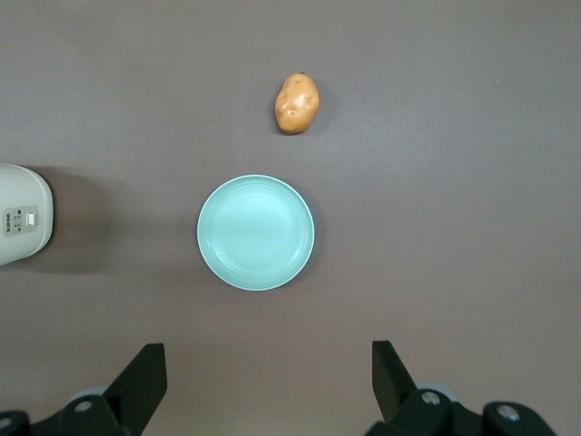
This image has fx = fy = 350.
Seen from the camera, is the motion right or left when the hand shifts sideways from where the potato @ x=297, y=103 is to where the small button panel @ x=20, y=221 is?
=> left
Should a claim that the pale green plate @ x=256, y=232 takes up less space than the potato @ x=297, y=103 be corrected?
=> yes
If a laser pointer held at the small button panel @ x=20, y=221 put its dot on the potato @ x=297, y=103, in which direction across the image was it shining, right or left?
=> right
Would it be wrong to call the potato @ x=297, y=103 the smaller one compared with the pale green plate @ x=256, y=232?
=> no
